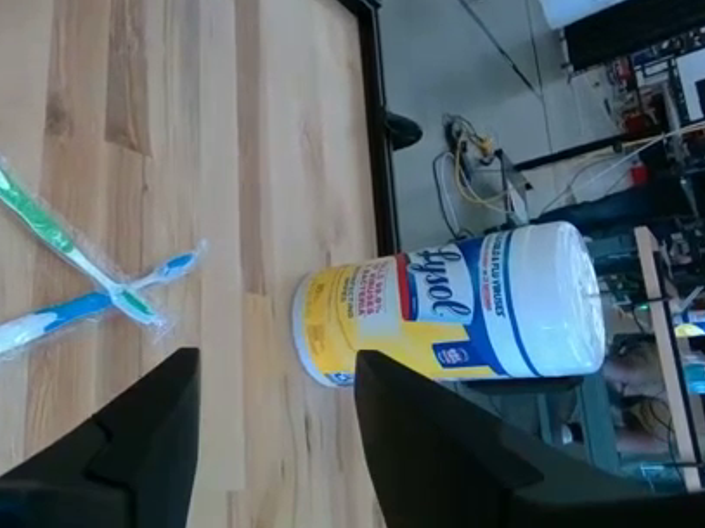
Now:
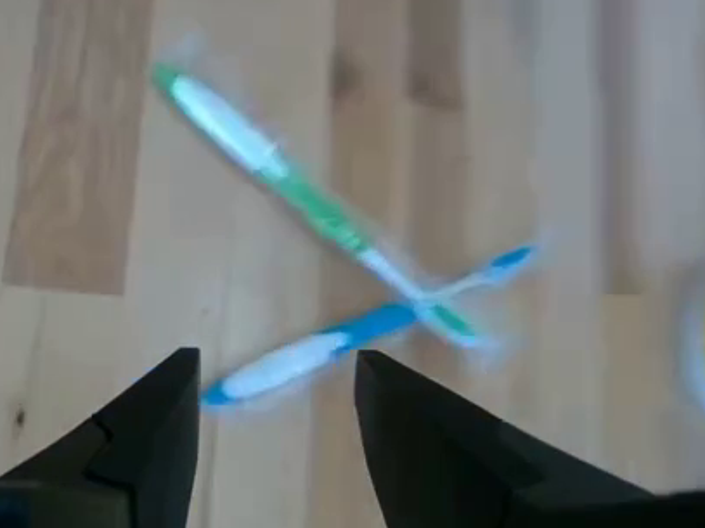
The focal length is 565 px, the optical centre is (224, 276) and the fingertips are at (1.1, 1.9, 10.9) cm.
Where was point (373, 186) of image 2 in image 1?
[78, 201]
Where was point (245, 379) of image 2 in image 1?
out of view
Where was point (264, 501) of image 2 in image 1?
out of view
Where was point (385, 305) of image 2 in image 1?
[87, 293]
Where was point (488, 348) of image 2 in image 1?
[164, 327]
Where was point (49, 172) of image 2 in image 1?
out of view
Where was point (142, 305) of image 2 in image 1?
out of view
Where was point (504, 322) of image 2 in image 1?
[176, 309]
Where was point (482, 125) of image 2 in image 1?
[160, 165]
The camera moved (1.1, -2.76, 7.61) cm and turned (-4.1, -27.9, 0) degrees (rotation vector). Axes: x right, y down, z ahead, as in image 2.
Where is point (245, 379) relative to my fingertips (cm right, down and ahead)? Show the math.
Match in image 1: out of view, so can't triangulate
Depth ≈ 23.6 cm
Right of the camera = (x - centre x) · depth / focal length = (245 - 224) · 23.6 / 565 = 0.9 cm
Down from the camera = (y - centre y) · depth / focal length = (379 - 276) · 23.6 / 565 = 4.3 cm
From the fingertips = (right, down, depth) - fingertips = (0.9, 4.3, 23.6) - (1.1, 1.9, 10.9) = (-0.2, 2.4, 12.7) cm
If I closed now, would that point be between the fingertips? no
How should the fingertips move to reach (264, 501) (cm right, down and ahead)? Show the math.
Match in image 1: out of view, so can't triangulate
Depth ≈ 23.5 cm
Right of the camera = (x - centre x) · depth / focal length = (264 - 224) · 23.5 / 565 = 1.7 cm
Down from the camera = (y - centre y) · depth / focal length = (501 - 276) · 23.5 / 565 = 9.4 cm
From the fingertips = (right, down, depth) - fingertips = (1.7, 9.4, 23.5) - (1.1, 1.9, 10.9) = (0.6, 7.5, 12.6) cm
If I closed now, would that point be between the fingertips? no
